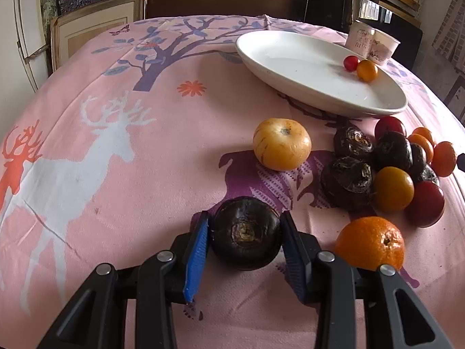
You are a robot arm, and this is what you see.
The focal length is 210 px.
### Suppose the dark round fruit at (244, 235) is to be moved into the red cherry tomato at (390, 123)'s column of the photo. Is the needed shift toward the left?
no

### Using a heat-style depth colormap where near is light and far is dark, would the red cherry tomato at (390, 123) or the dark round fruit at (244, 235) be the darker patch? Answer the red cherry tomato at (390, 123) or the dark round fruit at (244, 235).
the red cherry tomato

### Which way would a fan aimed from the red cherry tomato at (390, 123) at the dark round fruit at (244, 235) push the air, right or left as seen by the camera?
left

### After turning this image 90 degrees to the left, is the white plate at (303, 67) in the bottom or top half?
top

